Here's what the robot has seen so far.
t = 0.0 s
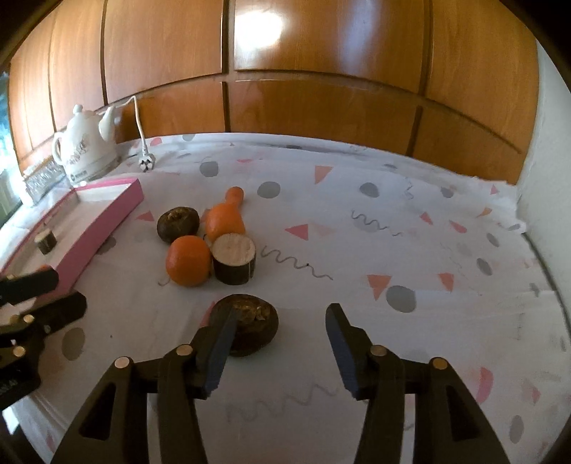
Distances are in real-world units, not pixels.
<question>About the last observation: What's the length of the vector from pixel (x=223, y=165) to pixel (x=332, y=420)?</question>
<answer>31.7 cm</answer>
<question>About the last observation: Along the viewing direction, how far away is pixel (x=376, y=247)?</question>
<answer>20.9 cm</answer>
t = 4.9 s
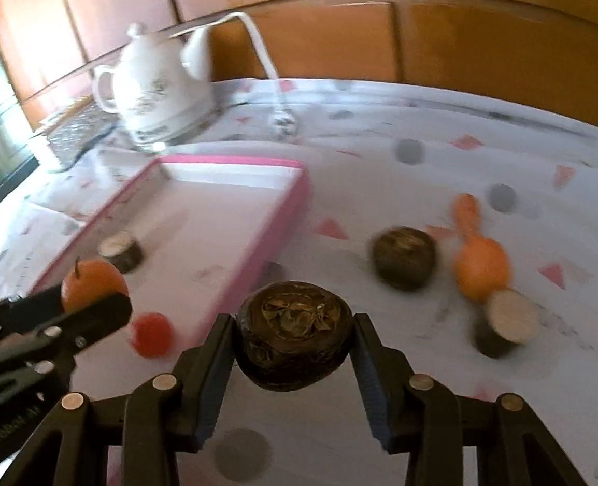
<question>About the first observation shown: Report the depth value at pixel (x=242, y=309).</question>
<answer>12.4 cm</answer>
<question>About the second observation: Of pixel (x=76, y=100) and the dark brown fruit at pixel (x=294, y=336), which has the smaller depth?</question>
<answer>the dark brown fruit at pixel (x=294, y=336)</answer>
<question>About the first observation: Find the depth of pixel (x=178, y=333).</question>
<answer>13.4 cm</answer>
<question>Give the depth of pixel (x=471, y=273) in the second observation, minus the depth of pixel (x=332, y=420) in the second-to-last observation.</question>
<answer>7.5 cm</answer>
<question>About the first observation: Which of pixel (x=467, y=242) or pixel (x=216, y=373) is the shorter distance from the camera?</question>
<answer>pixel (x=216, y=373)</answer>
